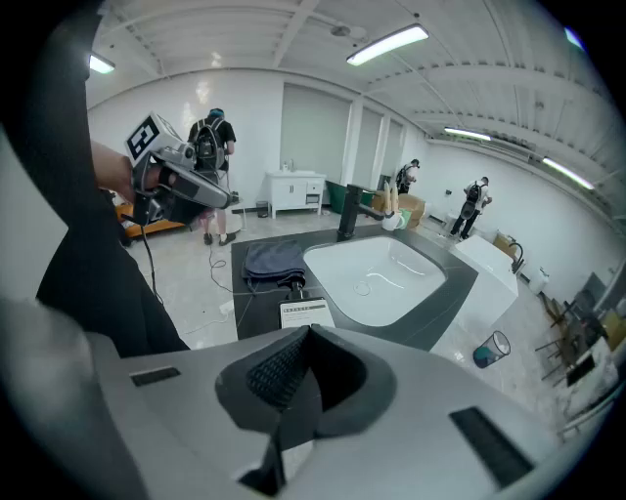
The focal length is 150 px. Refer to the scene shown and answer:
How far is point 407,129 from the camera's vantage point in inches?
116.65

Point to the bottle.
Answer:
(305, 313)

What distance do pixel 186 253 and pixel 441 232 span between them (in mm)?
5080

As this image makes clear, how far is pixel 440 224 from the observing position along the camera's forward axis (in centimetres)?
367.0

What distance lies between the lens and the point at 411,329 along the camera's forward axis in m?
0.229

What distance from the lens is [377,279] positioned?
52.2 centimetres

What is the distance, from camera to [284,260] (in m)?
0.353

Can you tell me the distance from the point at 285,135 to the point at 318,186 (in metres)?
1.190

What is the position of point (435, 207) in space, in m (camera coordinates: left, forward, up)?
(-3.865, 3.751, 1.382)

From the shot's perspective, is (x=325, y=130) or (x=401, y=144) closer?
(x=325, y=130)

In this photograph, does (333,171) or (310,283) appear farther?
(333,171)

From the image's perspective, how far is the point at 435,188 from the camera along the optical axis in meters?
3.628

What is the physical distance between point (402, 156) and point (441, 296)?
475.5 cm

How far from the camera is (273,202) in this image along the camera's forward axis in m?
2.530

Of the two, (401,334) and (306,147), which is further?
(306,147)

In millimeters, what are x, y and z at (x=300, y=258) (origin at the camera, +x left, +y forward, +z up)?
(30, 365, -17)

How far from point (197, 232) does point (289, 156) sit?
2150 mm

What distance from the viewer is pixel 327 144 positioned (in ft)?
8.954
